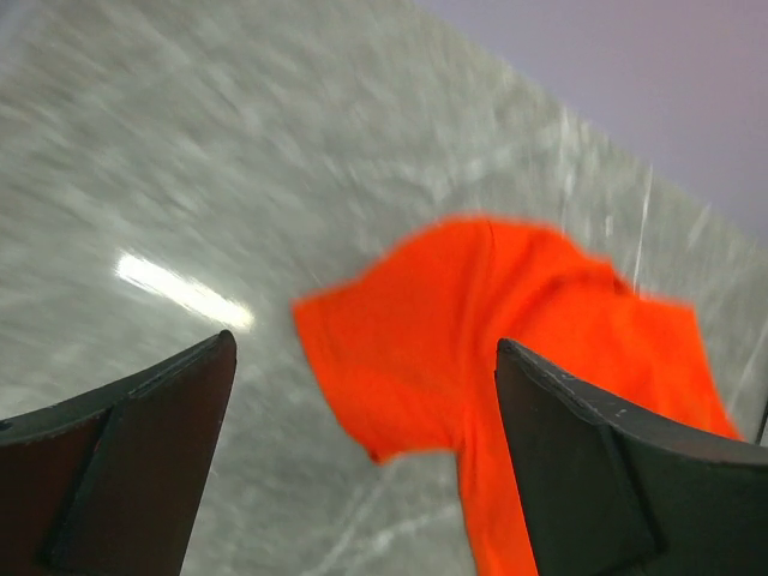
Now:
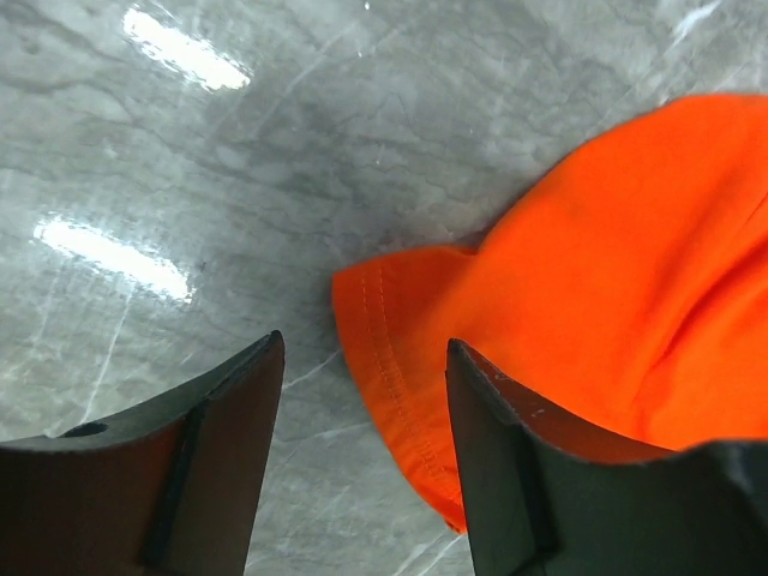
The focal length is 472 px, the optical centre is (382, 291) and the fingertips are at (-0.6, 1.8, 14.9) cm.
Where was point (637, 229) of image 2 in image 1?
[441, 278]
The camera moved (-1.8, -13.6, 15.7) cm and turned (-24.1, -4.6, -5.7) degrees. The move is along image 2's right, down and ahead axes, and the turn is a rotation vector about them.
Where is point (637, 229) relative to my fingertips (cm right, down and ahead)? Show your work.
Match in image 1: (441, 278)
Lens distortion: small
Corrected for the turn = (441, 278) rotated by (24.1, 4.6, 5.7) degrees = (501, 72)
Shift in y = 72 - 229 = -157 px
Pixels from centre = 72 - 291 = -219 px
Depth = (focal length * move down - pixels from centre * move ahead) / shift = (472 * (-13.6) - (-219) * 15.7) / (-157) = (-6419.2 - (-3438.3)) / (-157) = -2980.9 / (-157) = 19.0 cm
Right of the camera = (x - centre x) * depth / focal length = (637 - 382) * 19.0 / 472 = 10.3 cm
Down from the camera = (y - centre y) * depth / focal length = (229 - 291) * 19.0 / 472 = -2.5 cm
From the fingertips = (right, down, depth) - fingertips = (10.3, -2.5, 19.0) - (-0.6, 1.8, 14.9) = (10.9, -4.3, 4.1) cm
Between the fingers? no
